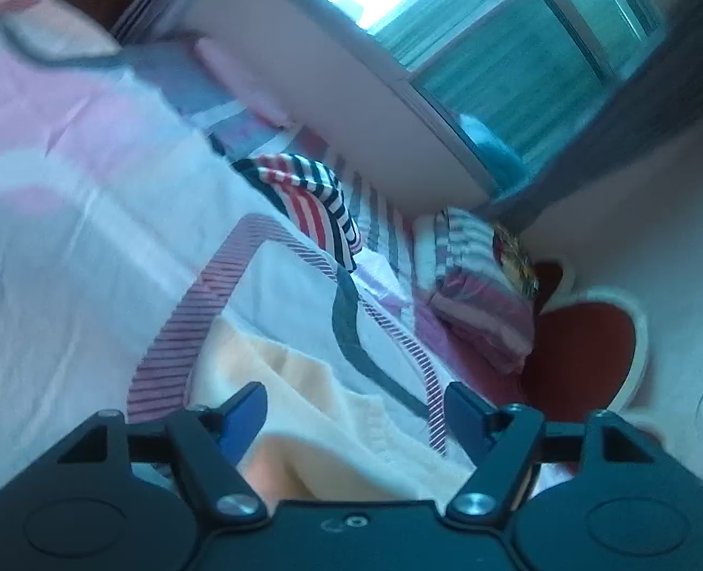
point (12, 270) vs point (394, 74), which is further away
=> point (394, 74)
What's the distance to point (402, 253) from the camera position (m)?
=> 1.52
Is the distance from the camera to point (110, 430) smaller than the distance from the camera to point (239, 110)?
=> Yes.
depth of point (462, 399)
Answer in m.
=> 0.13
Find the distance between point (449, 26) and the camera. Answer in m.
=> 1.57
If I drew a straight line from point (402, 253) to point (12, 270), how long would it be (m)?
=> 1.44
